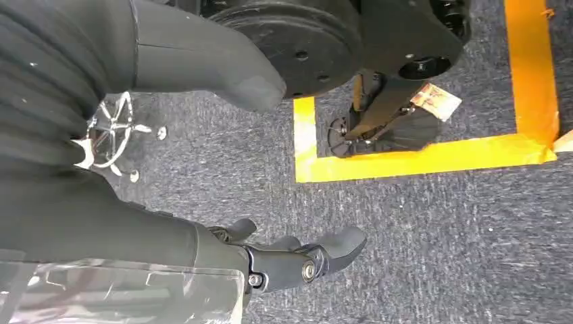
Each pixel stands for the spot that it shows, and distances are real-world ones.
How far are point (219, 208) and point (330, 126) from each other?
41.7 cm

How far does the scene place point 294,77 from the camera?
7.79 inches

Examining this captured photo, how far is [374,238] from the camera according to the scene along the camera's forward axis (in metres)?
0.648

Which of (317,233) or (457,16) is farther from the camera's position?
(317,233)

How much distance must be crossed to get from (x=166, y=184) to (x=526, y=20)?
105.1cm

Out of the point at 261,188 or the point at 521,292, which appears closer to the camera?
the point at 521,292

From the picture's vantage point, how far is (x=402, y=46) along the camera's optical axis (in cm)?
25.1

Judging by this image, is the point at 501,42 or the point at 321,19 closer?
the point at 321,19

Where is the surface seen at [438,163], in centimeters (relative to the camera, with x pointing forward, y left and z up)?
(60.2, -31.4, 0.1)

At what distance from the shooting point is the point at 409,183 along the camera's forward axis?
625 millimetres

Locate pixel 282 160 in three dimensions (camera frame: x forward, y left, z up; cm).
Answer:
(78.6, 1.3, 0.9)

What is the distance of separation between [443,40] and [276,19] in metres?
0.170

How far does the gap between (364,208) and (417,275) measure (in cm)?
17.2

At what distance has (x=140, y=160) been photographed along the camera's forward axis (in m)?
1.092

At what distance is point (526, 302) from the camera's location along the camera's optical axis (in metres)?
0.513

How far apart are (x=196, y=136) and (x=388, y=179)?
0.624m

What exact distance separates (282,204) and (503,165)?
0.490 metres

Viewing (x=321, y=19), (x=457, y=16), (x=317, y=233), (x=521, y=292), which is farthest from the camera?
(x=317, y=233)

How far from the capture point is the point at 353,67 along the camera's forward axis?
0.641 feet

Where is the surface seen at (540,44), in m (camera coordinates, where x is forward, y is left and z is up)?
(0.545, -0.476, 0.226)

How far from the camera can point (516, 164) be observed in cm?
54.0

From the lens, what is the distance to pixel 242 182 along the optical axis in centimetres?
84.9

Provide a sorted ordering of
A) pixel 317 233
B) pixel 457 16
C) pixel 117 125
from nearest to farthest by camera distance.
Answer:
pixel 457 16, pixel 317 233, pixel 117 125
